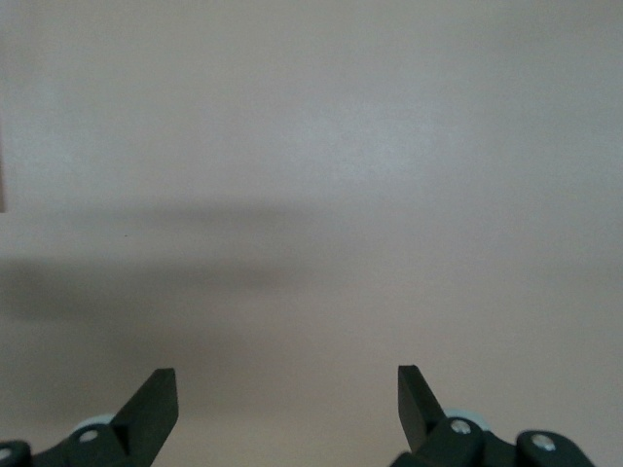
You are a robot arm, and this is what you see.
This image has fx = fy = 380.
The surface at <318, 324> — depth in cm? Roughly is fine. Format: JSON
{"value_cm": 59}
The surface at <357, 156> — depth in cm? Roughly is fine. Format: JSON
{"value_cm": 55}
The surface at <430, 204> — depth in cm? Roughly is fine. Format: JSON
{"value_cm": 56}
The surface at <303, 319> — depth in cm? Roughly is fine. Format: JSON
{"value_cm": 59}
The surface at <138, 91> — depth in cm? Roughly is fine. Format: JSON
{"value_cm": 53}
The surface at <151, 355> — depth in cm? Roughly is fine. Format: JSON
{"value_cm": 59}
In this picture, how far from the camera is the surface at <452, 210> in cm? Roughly is fine. Format: JSON
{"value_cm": 57}
